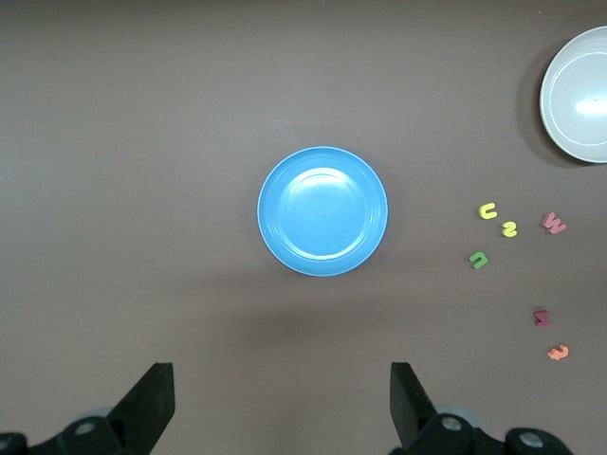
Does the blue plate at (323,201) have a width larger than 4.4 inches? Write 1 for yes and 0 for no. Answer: 1
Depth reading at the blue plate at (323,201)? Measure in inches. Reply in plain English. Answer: Approximately 22.6 inches.
